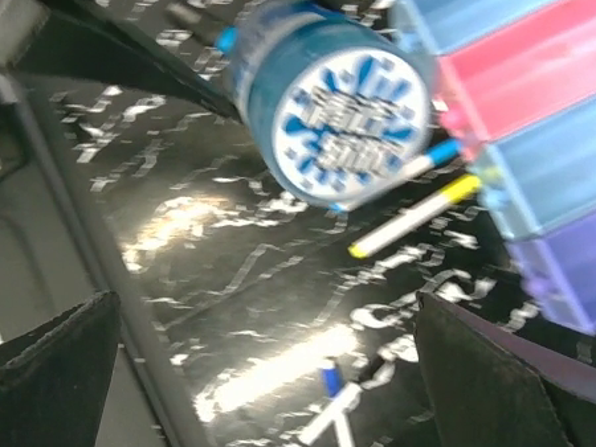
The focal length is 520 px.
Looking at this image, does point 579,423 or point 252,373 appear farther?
point 252,373

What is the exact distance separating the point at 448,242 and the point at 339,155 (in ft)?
0.952

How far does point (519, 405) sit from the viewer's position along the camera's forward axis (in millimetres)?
88

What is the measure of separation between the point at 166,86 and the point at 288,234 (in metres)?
0.303

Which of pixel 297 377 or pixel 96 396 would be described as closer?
pixel 96 396

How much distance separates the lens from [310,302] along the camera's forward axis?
1.553ft

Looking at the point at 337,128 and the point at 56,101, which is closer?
the point at 337,128

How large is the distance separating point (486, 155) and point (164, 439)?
38.0 cm

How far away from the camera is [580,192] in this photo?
444 millimetres

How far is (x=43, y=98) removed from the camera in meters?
0.541

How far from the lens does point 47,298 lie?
1.678 feet

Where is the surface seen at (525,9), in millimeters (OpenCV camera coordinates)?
(199, -188, 469)

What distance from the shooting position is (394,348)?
1.500ft

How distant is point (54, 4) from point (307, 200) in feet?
0.359

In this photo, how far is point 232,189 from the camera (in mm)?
497

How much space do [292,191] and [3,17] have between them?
4.34 inches

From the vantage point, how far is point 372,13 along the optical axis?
494mm

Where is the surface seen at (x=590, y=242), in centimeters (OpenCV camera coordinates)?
(24.0, 1.6, 43.8)

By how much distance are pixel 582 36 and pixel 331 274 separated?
0.297 m

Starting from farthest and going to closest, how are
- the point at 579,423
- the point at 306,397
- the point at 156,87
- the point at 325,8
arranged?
the point at 306,397 > the point at 325,8 > the point at 156,87 > the point at 579,423

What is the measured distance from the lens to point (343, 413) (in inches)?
17.82

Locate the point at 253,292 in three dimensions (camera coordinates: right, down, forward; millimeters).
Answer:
(-42, 65, 482)

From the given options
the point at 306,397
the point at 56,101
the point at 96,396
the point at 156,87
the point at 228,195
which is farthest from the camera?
the point at 56,101
